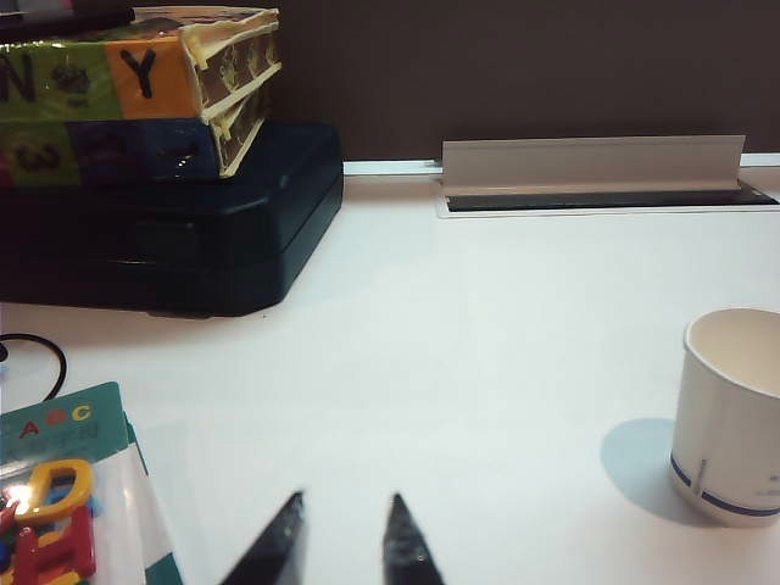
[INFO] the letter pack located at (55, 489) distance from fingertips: 21.0 centimeters
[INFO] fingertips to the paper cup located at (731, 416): 20.4 centimeters
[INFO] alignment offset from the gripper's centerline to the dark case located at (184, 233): 14.9 centimeters to the left, 7.6 centimeters down
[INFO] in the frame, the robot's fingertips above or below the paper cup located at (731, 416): below
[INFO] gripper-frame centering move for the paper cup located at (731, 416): 14.7 centimeters to the right, 7.9 centimeters down
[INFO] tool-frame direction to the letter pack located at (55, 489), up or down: down
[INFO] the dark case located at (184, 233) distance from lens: 39.9 centimeters
